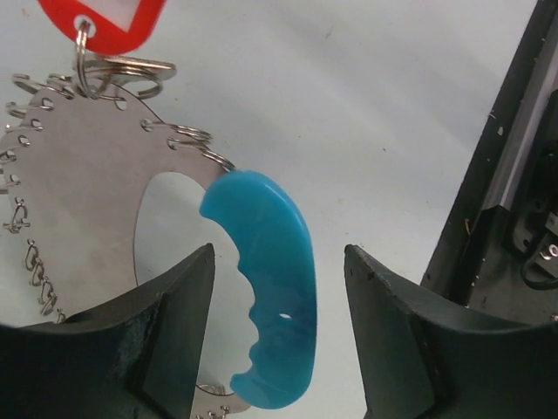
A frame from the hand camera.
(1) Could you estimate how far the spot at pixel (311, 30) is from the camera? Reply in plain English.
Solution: Approximately 0.281 m.
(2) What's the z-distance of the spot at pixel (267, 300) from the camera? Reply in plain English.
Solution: 0.135 m or so.
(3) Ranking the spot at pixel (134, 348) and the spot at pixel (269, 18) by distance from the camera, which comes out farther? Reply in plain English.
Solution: The spot at pixel (269, 18) sits farther back.
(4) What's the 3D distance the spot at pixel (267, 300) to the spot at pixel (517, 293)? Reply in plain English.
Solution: I get 0.240 m.
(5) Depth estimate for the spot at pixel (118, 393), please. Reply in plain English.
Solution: 0.066 m.
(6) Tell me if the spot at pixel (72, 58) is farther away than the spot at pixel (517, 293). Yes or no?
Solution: No.
